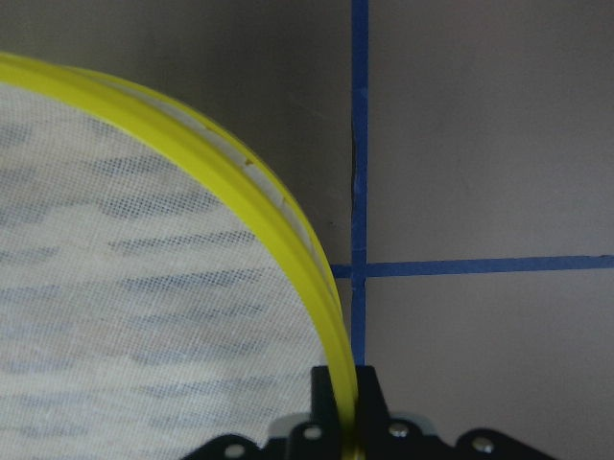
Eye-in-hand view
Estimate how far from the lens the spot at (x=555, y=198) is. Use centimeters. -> 30
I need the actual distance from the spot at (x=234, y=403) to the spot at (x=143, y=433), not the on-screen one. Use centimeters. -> 4
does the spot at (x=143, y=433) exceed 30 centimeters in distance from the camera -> No
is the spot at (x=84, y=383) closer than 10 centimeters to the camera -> No
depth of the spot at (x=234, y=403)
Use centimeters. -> 16
